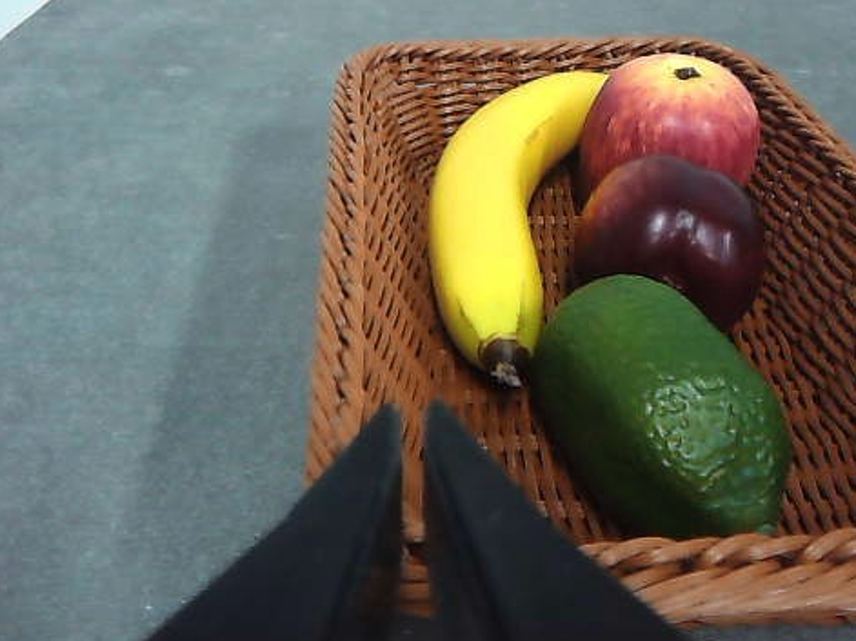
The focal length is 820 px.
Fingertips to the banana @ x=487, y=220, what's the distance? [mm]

Approximately 186 millimetres.

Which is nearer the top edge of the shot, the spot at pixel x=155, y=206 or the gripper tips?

The spot at pixel x=155, y=206.

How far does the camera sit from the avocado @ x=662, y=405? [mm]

Approximately 217 millimetres.

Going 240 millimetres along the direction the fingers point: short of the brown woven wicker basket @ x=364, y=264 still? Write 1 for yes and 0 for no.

0

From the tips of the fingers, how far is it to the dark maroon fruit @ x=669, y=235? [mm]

Approximately 178 millimetres.

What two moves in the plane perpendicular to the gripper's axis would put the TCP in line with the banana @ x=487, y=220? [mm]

Right: 26 millimetres, down: 32 millimetres.

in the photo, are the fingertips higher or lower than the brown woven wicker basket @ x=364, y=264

Lower.

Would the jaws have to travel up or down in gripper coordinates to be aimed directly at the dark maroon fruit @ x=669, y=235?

Down.

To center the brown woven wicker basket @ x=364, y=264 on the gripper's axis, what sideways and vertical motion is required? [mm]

Left: 16 millimetres, down: 29 millimetres.

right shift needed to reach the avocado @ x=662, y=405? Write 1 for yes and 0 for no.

1

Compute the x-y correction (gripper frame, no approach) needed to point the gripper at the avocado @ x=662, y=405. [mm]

Right: 64 millimetres, down: 48 millimetres.

